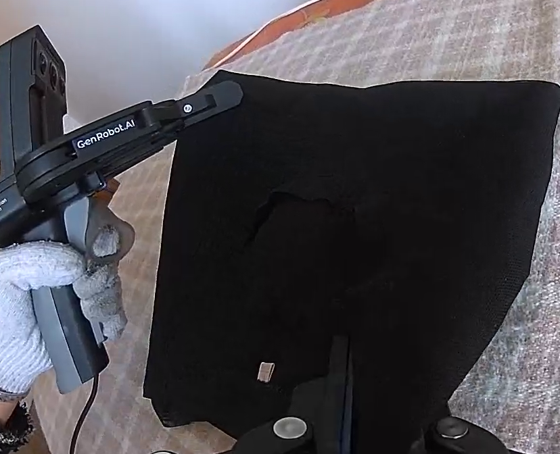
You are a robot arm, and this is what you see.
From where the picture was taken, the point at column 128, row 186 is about 0.58 meters away.
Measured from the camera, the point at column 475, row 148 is 0.17 meters away.
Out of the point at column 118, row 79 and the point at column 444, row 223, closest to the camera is the point at column 444, row 223.
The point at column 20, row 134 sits 0.20 meters from the camera.
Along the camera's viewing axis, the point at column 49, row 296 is 0.23 meters out.
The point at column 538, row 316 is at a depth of 0.13 meters.
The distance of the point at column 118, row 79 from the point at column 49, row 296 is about 1.09 meters.
